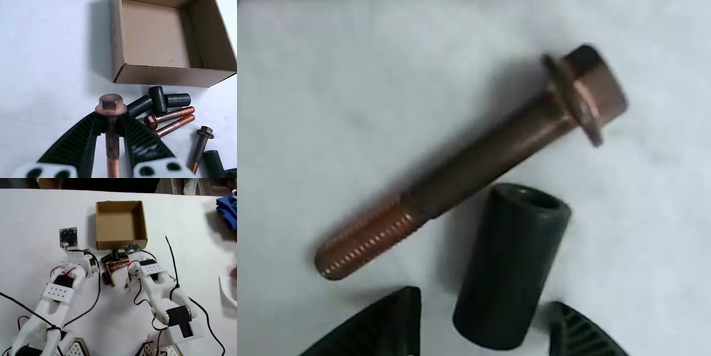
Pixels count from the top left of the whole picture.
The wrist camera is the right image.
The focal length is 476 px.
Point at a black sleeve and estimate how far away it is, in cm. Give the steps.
Pixel: (510, 263)
Endpoints: (479, 346), (535, 189)
Apparent size = √((535 − 479)² + (346 − 189)²) = 167 px
True size ≈ 4.4 cm
Depth = focal length × true size ÷ apparent size = 476 × 4.4 ÷ 167 = 12.5 cm
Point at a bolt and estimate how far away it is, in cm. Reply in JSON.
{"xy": [469, 172], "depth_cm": 11.3}
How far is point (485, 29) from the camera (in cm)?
10.7
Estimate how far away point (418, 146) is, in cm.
11.9
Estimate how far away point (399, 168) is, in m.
0.122
